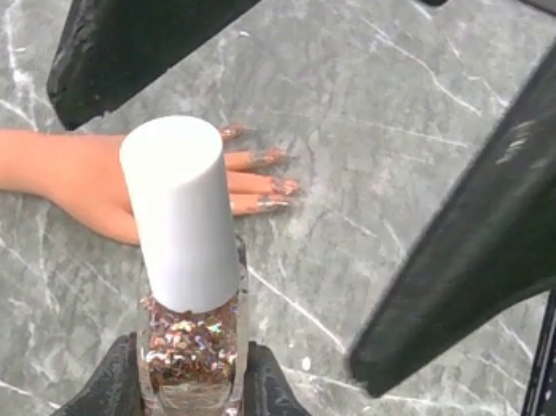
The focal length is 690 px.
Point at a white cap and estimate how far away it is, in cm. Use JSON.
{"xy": [176, 145], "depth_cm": 10.0}
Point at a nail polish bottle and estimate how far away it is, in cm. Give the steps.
Pixel: (190, 340)
Opposite edges: (147, 277), (244, 268)
Apparent size = sqrt((244 - 147)**2 + (277 - 268)**2) = 97 px
Physical size ~ 1.6 cm
Depth = focal length * physical size / apparent size = 690 * 1.6 / 97 = 11.4 cm
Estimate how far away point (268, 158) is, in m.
0.496
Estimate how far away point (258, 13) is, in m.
0.581
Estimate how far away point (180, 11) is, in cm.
14.9
